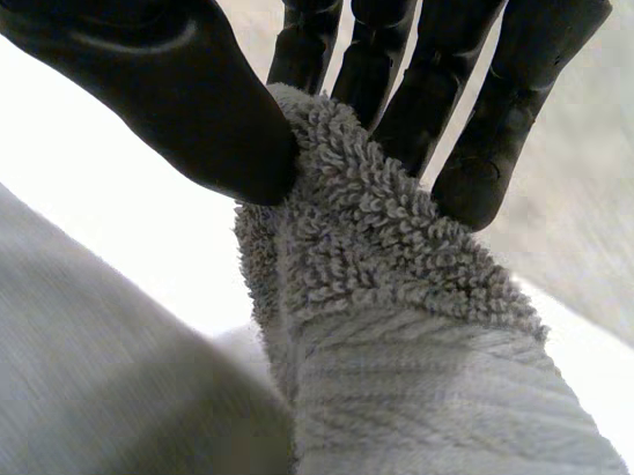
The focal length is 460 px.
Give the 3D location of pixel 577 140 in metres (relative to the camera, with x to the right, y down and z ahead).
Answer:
(0.273, -0.102, 0.471)

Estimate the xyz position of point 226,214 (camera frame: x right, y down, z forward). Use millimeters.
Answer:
(-66, -17, 335)

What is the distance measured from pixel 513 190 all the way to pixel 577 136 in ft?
0.275

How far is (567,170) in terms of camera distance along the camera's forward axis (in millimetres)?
481

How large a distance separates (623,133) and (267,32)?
450 millimetres

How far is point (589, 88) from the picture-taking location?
0.457 metres

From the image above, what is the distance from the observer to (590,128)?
46.3 centimetres

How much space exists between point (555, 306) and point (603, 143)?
18.2 cm

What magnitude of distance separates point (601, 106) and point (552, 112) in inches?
1.75

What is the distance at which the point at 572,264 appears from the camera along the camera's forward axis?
1.628 feet

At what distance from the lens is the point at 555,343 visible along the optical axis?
425 millimetres

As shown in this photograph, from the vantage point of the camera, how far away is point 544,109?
480 mm

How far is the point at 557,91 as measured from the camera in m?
0.471

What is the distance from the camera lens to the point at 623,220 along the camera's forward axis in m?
0.465

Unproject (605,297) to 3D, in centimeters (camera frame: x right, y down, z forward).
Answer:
(31.2, 6.5, 48.7)

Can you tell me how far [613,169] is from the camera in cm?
46.0

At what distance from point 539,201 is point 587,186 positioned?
48 millimetres

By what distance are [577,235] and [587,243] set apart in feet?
0.041
